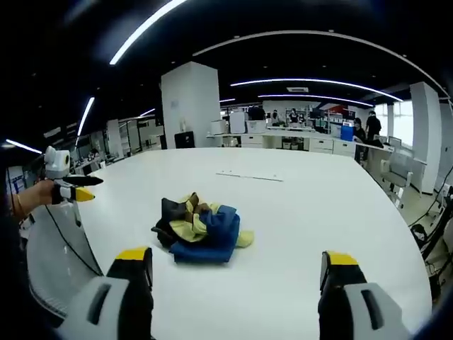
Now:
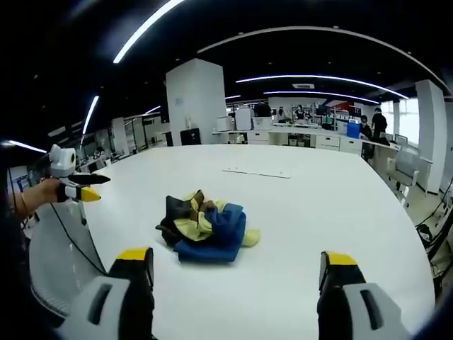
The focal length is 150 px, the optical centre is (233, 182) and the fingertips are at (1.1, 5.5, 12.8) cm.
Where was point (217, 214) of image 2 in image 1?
[211, 216]
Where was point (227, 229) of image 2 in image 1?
[222, 230]
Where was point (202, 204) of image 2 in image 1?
[197, 206]
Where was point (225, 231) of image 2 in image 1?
[219, 233]
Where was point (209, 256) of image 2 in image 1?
[204, 257]
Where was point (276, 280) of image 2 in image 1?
[271, 280]
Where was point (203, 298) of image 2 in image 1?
[199, 298]
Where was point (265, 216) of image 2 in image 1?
[259, 217]
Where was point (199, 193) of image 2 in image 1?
[193, 195]
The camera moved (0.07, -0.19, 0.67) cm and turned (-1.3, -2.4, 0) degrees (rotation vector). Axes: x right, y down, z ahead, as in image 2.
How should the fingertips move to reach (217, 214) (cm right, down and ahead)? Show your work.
Match in image 1: (211, 216)
Lens distortion: small
Without the rotation = (211, 216) rotated by (1.3, 2.4, 0) degrees = (217, 212)
Disparity in y = 212 - 214 = -2 px, too small to triangulate
Depth ≈ 26.3 cm
Right of the camera ≈ -3.0 cm
Down from the camera ≈ 5.6 cm
Offset = (right, down, depth) - fingertips = (-3.0, 5.6, 26.3) - (1.1, 5.5, 12.8) = (-4.1, 0.1, 13.5) cm
Would closing now pinch that exact spot? no
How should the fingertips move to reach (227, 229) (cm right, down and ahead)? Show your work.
Match in image 1: (222, 230)
Lens distortion: small
Without the rotation = (222, 230) rotated by (1.3, 2.4, 0) degrees = (228, 226)
Disparity in y = 226 - 229 = -3 px, too small to triangulate
Depth ≈ 24.9 cm
Right of the camera ≈ -1.1 cm
Down from the camera ≈ 8.0 cm
Offset = (right, down, depth) - fingertips = (-1.1, 8.0, 24.9) - (1.1, 5.5, 12.8) = (-2.2, 2.5, 12.1) cm
Would closing now pinch that exact spot? no
